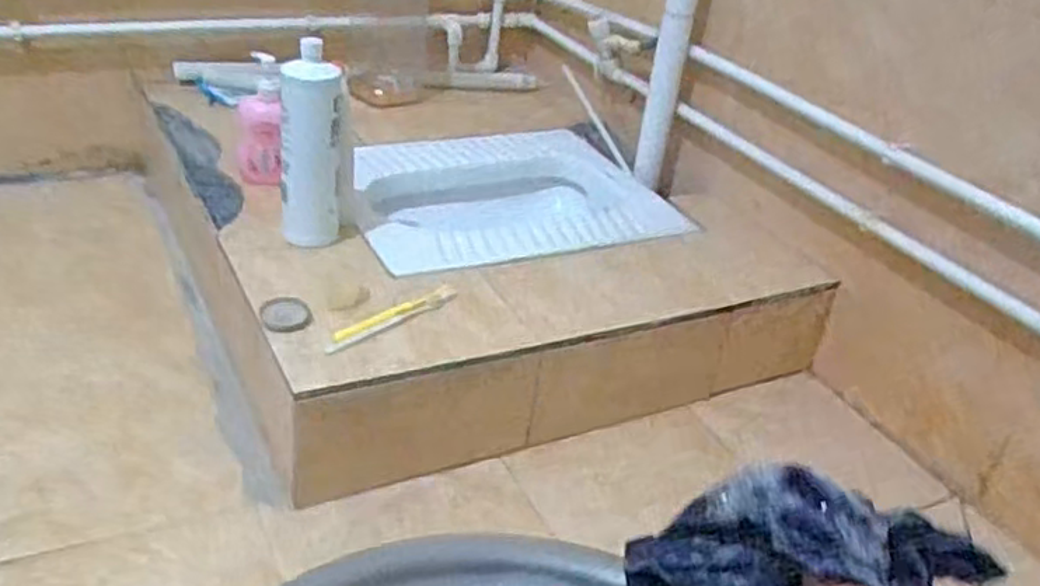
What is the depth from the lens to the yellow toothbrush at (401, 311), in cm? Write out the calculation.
Opposite edges: (332, 341), (453, 289)
True size parallel to the image plane ≈ 15.6 cm
Size in pixels = √((453 − 332)² + (341 − 289)²) = 132 px
Focal length ≈ 880 px
Depth = focal length × true size ÷ size in pixels = 880 × 15.6 ÷ 132 = 104.0 cm
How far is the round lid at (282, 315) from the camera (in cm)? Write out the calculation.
Opposite edges: (258, 315), (312, 315)
True size parallel to the image plane ≈ 6.1 cm
Size in pixels = 312 − 258 = 54 px
Depth = focal length × true size ÷ size in pixels = 880 × 6.1 ÷ 54 = 99.4 cm
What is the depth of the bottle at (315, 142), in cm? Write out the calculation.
Opposite edges: (311, 36), (311, 248)
True size parallel to the image plane ≈ 27.1 cm
Size in pixels = 248 − 36 = 212 px
Depth = focal length × true size ÷ size in pixels = 880 × 27.1 ÷ 212 = 112.5 cm
